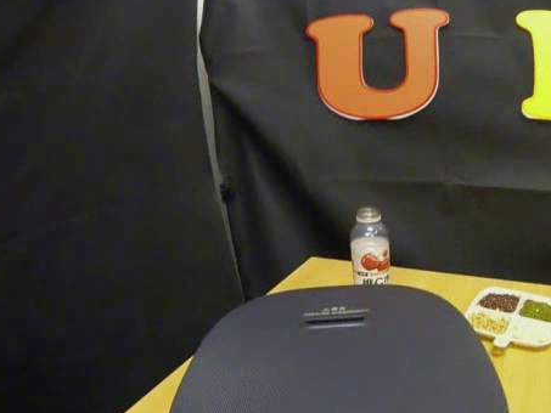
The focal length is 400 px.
> Need to know the nearer one: the surface at column 139, row 298 or the cooker located at column 338, row 385.
cooker located at column 338, row 385
> What depth would a depth sensor at the camera report for the surface at column 293, row 114? Measure in metres. Number only.
0.857
> From the camera, how far is the surface at column 57, row 160? Measure in metres. Number only.
0.743
> What's the distance to the surface at column 307, row 13 from the camera position? Measure in metres. Number only.
0.788
> Tell me how far into the scene the surface at column 152, row 321 sits, measured from the camera. Measure in metres. Number only.
0.913
> Depth of the surface at column 241, row 101 from the viewer? Measure in metres. Number only.
0.913
> Tell me how far it is between the cooker located at column 338, row 385 and the surface at column 293, row 114. Measure in metres. Number only.
0.757
